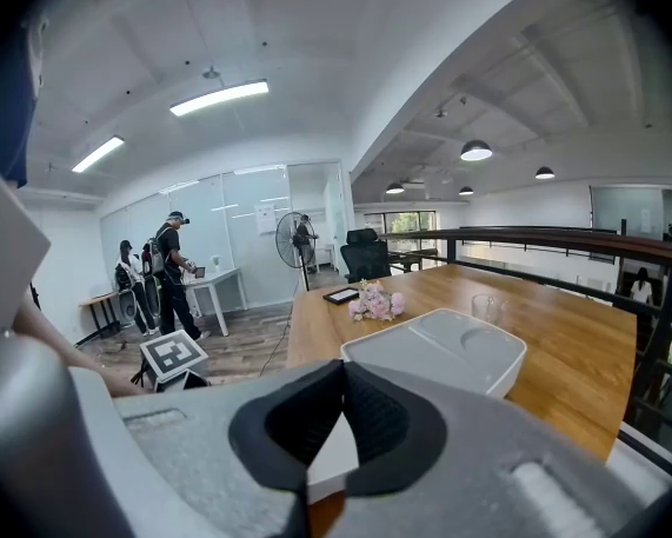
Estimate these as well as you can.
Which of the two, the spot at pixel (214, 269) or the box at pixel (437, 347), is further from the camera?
The spot at pixel (214, 269)
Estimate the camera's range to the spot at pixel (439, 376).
0.20 m
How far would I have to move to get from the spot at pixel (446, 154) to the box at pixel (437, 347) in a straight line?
6.12 m
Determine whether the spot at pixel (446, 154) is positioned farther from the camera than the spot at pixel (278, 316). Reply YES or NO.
YES
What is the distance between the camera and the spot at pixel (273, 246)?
3.01 m
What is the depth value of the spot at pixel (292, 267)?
3.09 m
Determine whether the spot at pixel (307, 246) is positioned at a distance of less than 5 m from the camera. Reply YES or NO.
YES
